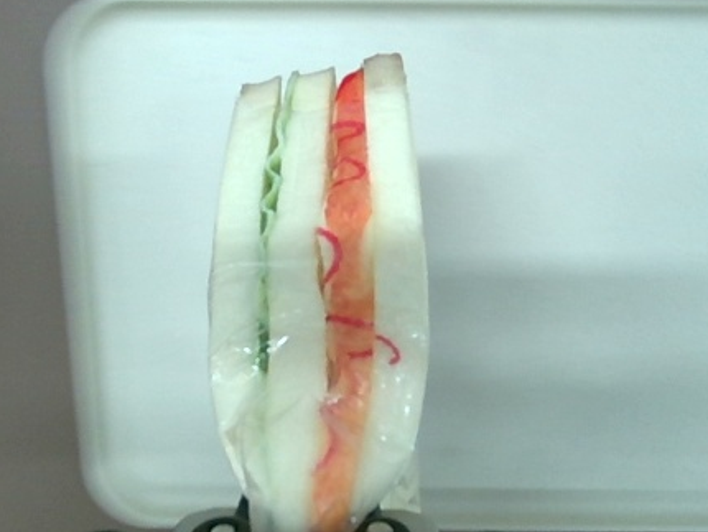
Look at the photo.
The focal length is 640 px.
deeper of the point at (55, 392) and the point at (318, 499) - the point at (55, 392)
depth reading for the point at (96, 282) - 32.5 centimeters
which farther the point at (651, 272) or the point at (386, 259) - the point at (651, 272)
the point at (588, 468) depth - 33.4 centimeters
